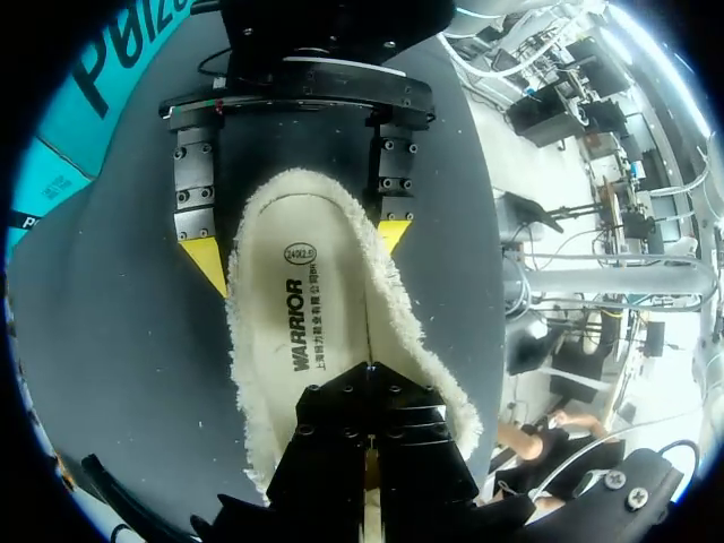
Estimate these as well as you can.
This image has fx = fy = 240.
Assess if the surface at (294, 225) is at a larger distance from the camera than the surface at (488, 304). nope
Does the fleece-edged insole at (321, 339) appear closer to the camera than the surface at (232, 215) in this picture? yep
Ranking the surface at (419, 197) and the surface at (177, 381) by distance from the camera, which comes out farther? surface at (419, 197)
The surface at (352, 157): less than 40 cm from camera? yep
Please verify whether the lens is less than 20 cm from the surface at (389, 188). yep
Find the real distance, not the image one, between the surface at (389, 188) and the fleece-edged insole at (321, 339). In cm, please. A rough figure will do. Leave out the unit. 9
